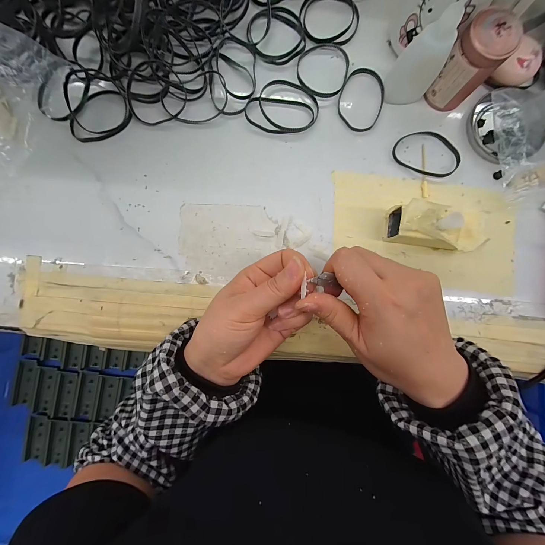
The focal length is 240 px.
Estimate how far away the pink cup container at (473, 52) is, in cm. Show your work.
Edges: (511, 11), (434, 109)
Physical span ~ 11.9 cm
Span in pixels = sqrt((511 - 434)**2 + (109 - 11)**2) = 125 px
Depth = focal length * physical span / span in pixels = 240 * 11.9 / 125 = 22.8 cm
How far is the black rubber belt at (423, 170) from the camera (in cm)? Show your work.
Edges: (396, 141), (457, 169)
Physical span ~ 7.2 cm
Span in pixels = sqrt((457 - 396)**2 + (169 - 141)**2) = 67 px
Depth = focal length * physical span / span in pixels = 240 * 7.2 / 67 = 25.8 cm
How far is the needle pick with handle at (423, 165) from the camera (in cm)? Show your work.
Edges: (421, 145), (425, 198)
Physical span ~ 5.8 cm
Span in pixels = sqrt((425 - 421)**2 + (198 - 145)**2) = 53 px
Depth = focal length * physical span / span in pixels = 240 * 5.8 / 53 = 26.3 cm
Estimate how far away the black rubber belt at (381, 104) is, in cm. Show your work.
Edges: (360, 67), (360, 132)
Physical span ~ 7.0 cm
Span in pixels = 132 - 67 = 65 px
Depth = focal length * physical span / span in pixels = 240 * 7.0 / 65 = 25.8 cm
